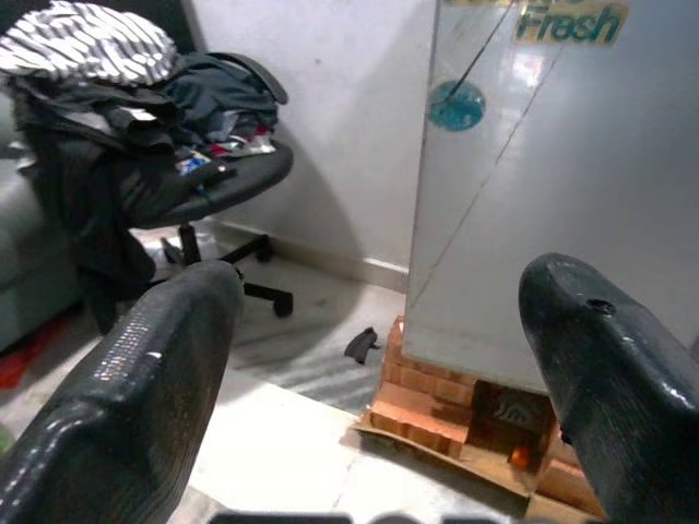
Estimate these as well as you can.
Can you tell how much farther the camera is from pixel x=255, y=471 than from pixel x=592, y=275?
approximately 793 millimeters
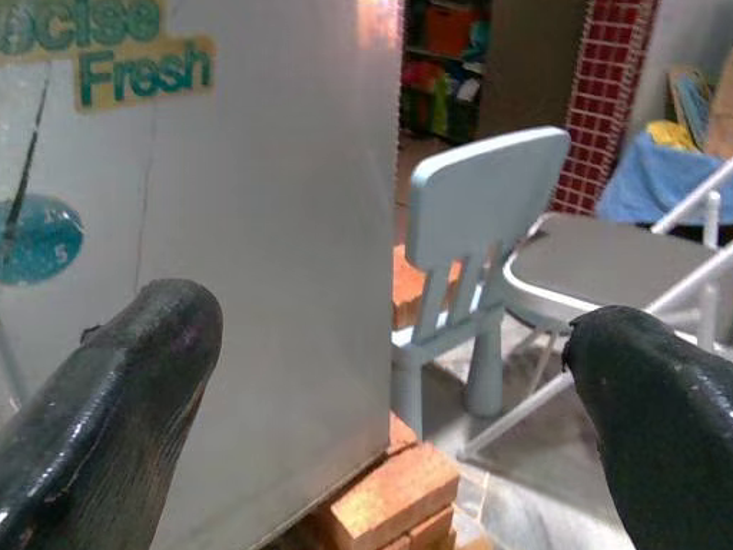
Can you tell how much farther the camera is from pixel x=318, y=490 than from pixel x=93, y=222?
approximately 332 millimeters
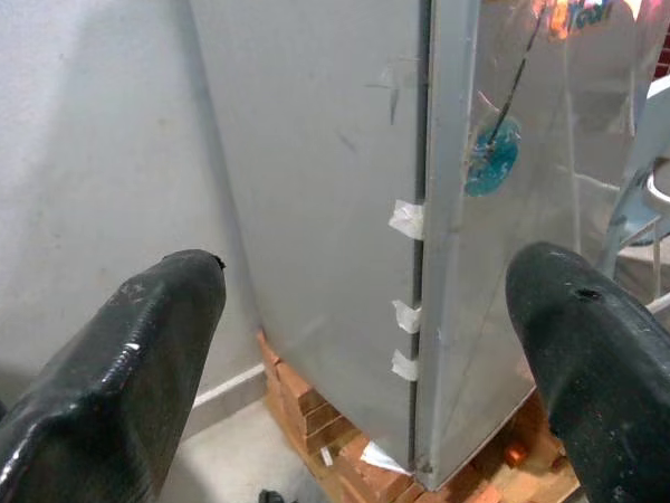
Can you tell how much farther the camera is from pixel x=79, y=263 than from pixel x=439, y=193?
approximately 308 millimeters
